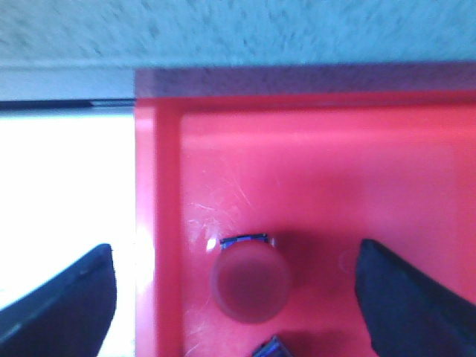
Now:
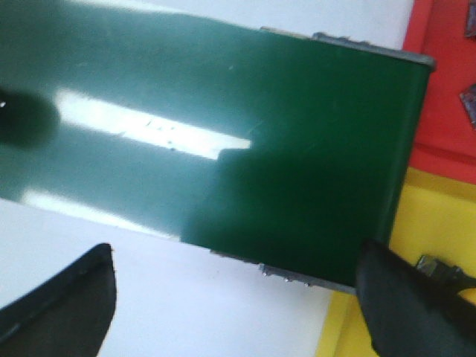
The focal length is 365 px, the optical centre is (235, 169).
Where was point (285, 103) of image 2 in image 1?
out of view
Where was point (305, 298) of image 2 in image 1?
out of view
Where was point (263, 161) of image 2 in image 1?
out of view
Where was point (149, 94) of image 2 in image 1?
out of view
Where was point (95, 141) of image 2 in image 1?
out of view
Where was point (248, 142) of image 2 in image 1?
out of view
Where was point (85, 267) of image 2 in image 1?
on the gripper
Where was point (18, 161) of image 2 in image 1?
out of view
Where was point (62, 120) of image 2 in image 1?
out of view
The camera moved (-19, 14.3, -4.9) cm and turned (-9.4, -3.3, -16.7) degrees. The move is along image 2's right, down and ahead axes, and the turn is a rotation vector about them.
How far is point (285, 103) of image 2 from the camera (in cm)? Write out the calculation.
In image 1: out of view, so can't triangulate
Estimated depth ≈ 23.3 cm
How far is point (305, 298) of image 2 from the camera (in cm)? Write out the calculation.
In image 1: out of view, so can't triangulate
Estimated depth ≈ 30.7 cm
